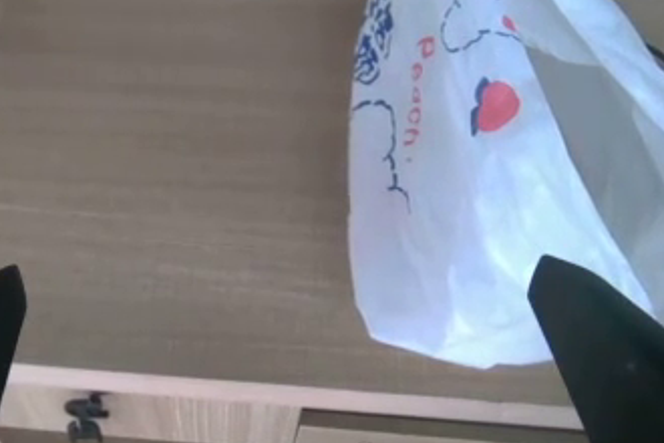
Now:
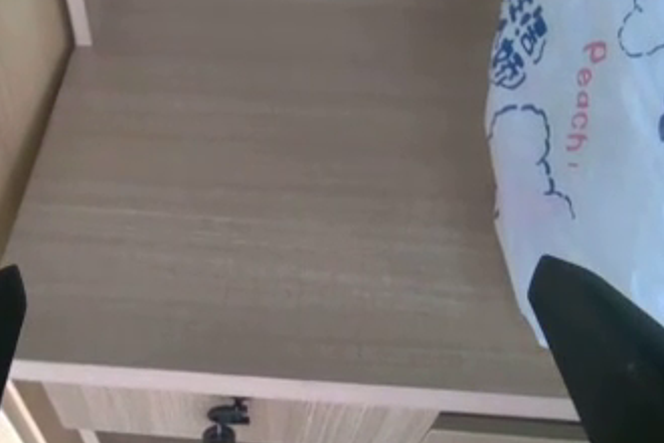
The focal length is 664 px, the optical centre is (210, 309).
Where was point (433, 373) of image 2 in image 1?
[274, 366]
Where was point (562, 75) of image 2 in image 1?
[402, 70]
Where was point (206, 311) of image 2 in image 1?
[58, 303]
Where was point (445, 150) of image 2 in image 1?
[322, 146]
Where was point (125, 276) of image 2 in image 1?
out of view
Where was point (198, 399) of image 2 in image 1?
[61, 393]
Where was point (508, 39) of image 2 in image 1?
[366, 35]
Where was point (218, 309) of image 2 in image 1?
[70, 302]
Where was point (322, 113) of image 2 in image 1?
[204, 110]
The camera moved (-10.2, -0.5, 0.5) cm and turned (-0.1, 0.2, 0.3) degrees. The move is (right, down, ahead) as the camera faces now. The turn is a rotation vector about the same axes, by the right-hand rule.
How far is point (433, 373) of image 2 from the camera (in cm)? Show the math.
Same point in image 1: (274, 366)
Lens distortion: small
Corrected for the turn = (274, 366) rotated by (0.1, -0.2, -0.3) degrees = (272, 364)
Shift in x = 272 - 433 = -161 px
Pixels from centre = 272 - 210 = 62 px
Depth = (focal length * move right - pixels from centre * move ahead) / shift = (664 * (-10.2) - 62 * 0.5) / (-161) = (-6772.8 - 31) / (-161) = -6803.8 / (-161) = 42.3 cm
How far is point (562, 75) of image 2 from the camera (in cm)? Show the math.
Same point in image 1: (402, 70)
Lens distortion: small
Corrected for the turn = (402, 70) rotated by (0.1, -0.2, -0.3) degrees = (398, 68)
Shift in x = 398 - 562 = -164 px
Pixels from centre = 398 - 210 = 188 px
Depth = (focal length * move right - pixels from centre * move ahead) / shift = (664 * (-10.2) - 188 * 0.5) / (-164) = (-6772.8 - 94) / (-164) = -6866.8 / (-164) = 41.9 cm
